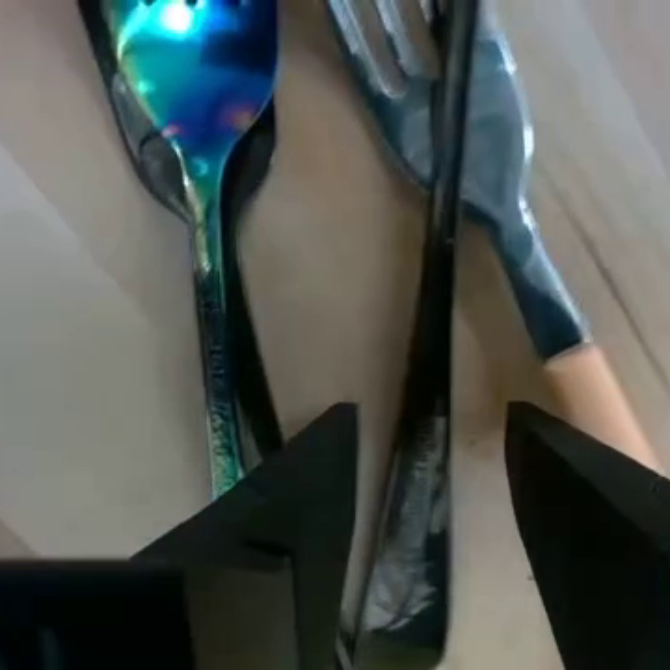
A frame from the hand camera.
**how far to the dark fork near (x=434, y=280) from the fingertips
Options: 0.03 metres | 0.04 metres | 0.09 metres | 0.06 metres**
0.03 metres

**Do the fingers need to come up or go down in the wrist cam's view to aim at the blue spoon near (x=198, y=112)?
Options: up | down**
up

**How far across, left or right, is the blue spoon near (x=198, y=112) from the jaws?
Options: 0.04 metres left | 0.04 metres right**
0.04 metres left

